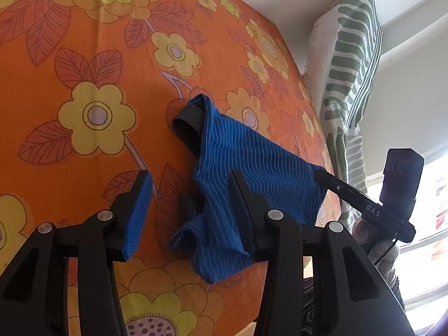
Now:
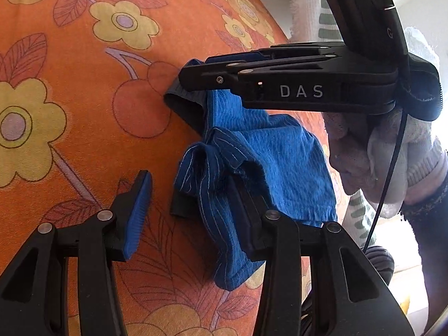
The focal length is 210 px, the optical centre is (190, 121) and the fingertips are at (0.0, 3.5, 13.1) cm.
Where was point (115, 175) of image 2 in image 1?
[164, 161]
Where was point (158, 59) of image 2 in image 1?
[197, 85]
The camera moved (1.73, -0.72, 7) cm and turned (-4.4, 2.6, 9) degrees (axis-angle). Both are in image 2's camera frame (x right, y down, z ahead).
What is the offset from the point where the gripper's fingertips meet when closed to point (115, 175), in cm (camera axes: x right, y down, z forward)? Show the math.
Same point in image 1: (164, 161)
Lens distortion: too large to triangulate
Estimated depth ≈ 11.6 cm
Right of the camera ≈ -4.5 cm
Down from the camera ≈ 3.2 cm
From the fingertips = (right, down, depth) − fingertips = (-4.5, 3.2, 11.6) − (0.0, 3.5, 13.1) = (-4.5, -0.3, -1.5) cm
Between the fingers? maybe
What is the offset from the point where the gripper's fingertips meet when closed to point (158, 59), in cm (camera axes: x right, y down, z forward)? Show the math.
Same point in image 1: (197, 85)
Lens distortion: too large to triangulate
Estimated depth ≈ 17.7 cm
Right of the camera ≈ -2.8 cm
Down from the camera ≈ -5.4 cm
From the fingertips = (right, down, depth) − fingertips = (-2.8, -5.4, 17.7) − (0.0, 3.5, 13.1) = (-2.8, -8.9, 4.6) cm
Between the fingers? no
